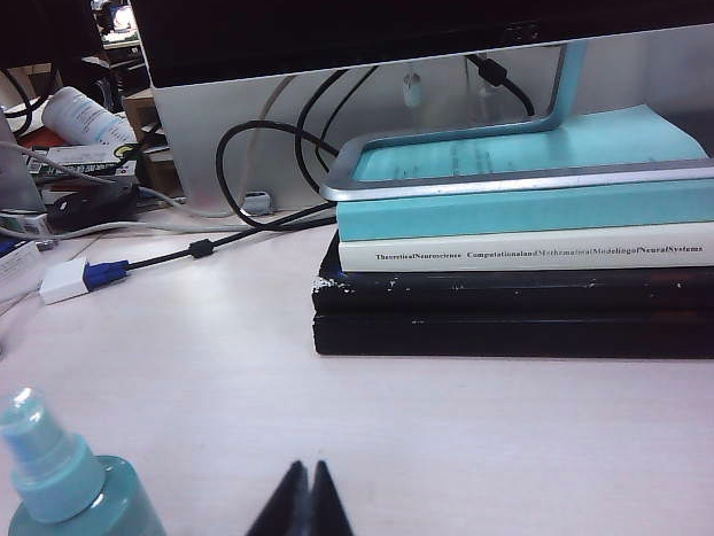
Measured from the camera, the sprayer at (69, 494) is 176 millimetres away.
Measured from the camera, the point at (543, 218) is 333 millimetres away.
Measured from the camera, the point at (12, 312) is 493 millimetres away.
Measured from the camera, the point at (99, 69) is 789 millimetres away.
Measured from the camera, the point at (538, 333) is 332 millimetres away.
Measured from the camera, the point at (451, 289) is 341 millimetres away.
